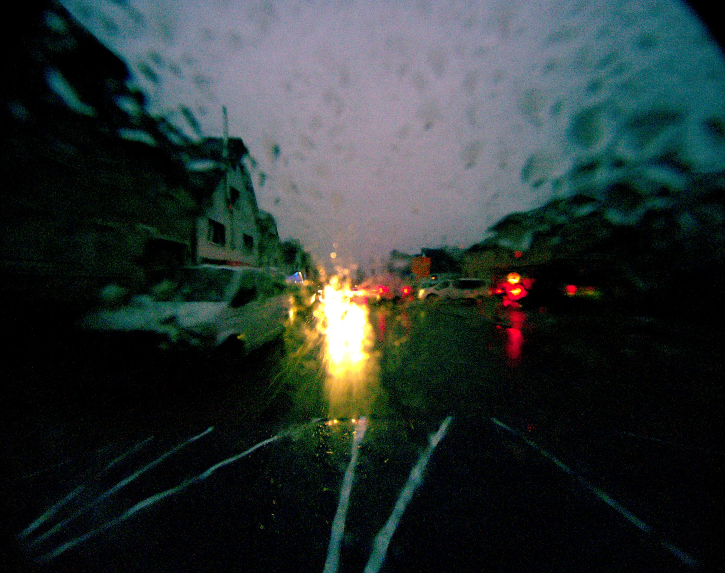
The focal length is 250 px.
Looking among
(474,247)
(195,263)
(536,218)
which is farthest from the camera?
(474,247)

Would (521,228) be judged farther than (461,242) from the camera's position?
Yes

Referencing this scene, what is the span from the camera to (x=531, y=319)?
11385 mm

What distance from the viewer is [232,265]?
14293 mm

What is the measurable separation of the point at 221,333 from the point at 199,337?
1.29 ft

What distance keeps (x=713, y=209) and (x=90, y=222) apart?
4670cm

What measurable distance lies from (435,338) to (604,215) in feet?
18.9

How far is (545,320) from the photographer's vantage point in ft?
36.6

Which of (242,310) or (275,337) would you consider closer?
(242,310)

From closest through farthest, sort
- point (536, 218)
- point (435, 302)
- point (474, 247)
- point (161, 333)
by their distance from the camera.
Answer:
point (161, 333) → point (435, 302) → point (536, 218) → point (474, 247)

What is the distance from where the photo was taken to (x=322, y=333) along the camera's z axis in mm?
9034

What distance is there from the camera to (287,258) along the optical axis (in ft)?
147

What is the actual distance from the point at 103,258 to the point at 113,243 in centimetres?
64

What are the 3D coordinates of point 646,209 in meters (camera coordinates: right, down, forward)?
(7.36, -2.08, 6.63)

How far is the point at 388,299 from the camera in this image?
57.7 ft

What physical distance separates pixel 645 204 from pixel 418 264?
16.9 meters

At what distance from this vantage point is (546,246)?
27.9m

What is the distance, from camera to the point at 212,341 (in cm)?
358

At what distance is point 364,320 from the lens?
39.5 ft

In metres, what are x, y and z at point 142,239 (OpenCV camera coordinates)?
(-8.43, -1.90, 9.69)

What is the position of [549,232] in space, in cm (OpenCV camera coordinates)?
(2052, -628, 2820)

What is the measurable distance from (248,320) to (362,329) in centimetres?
567

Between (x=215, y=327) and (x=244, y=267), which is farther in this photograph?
(x=244, y=267)
